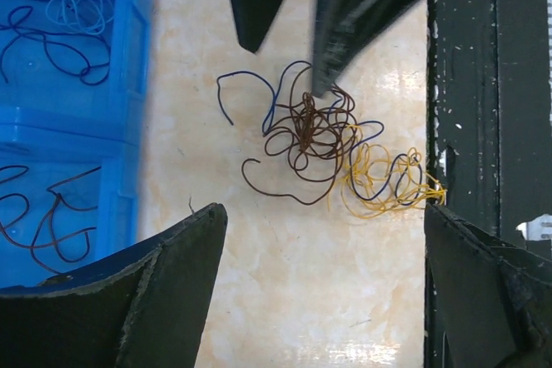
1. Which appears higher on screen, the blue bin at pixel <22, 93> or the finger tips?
the blue bin at pixel <22, 93>
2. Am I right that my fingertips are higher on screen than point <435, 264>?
yes
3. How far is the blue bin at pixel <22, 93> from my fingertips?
0.337 m
